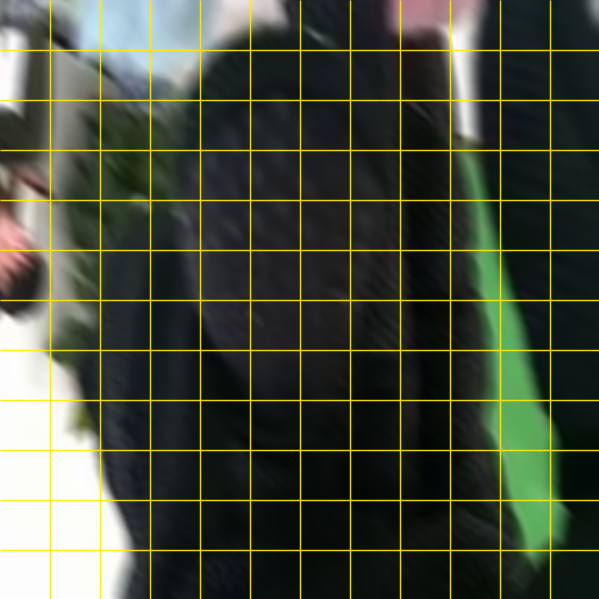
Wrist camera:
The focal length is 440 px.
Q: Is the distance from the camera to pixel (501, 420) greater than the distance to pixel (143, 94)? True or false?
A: False.
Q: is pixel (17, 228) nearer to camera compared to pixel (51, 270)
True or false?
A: True.
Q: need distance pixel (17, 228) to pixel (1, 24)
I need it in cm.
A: 48 centimeters.
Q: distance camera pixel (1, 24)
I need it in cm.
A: 185 centimeters.
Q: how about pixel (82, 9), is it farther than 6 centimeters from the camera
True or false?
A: True.
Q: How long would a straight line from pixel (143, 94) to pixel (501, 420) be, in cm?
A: 248 centimeters.
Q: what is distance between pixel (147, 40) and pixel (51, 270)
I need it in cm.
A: 293 centimeters.
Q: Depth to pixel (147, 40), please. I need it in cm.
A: 12 centimeters.
